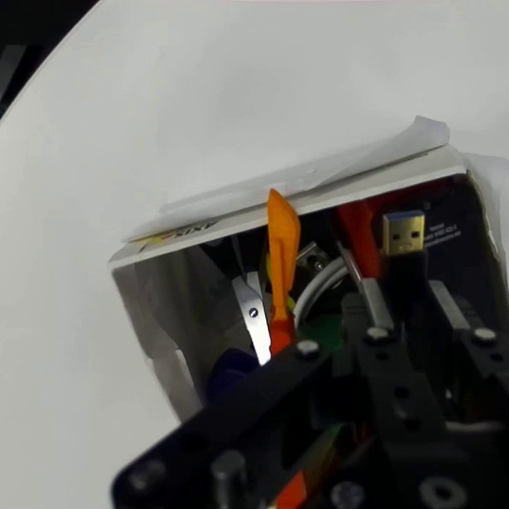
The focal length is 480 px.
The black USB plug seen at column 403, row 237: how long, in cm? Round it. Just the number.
4
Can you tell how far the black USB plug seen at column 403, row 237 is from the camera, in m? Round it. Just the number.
0.16
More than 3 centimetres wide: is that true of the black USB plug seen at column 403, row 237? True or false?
false
